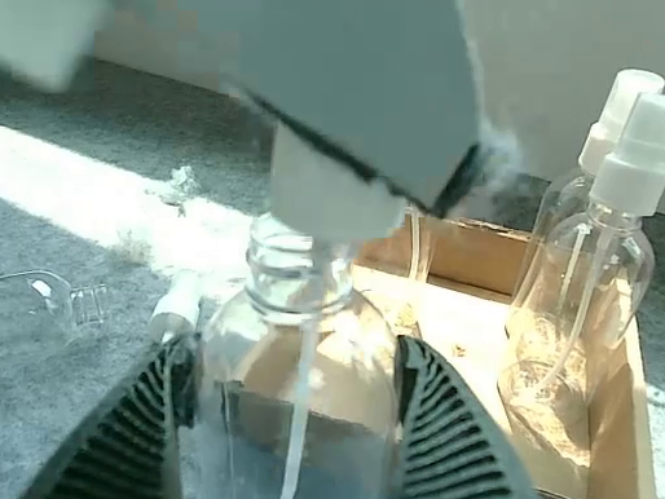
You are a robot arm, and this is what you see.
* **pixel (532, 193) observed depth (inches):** 17
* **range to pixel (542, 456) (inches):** 10
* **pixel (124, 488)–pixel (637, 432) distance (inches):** 8
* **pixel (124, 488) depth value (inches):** 3
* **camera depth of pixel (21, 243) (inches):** 13
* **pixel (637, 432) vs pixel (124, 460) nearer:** pixel (124, 460)
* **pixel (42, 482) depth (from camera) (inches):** 3
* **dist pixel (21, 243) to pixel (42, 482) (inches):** 12
